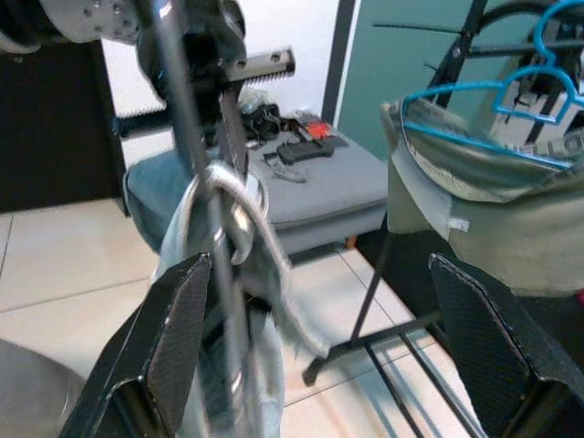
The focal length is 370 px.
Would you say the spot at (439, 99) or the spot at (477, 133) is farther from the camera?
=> The spot at (439, 99) is further.
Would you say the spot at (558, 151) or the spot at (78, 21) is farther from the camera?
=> The spot at (558, 151) is further.
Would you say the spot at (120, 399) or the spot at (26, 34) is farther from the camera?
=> The spot at (26, 34) is further.
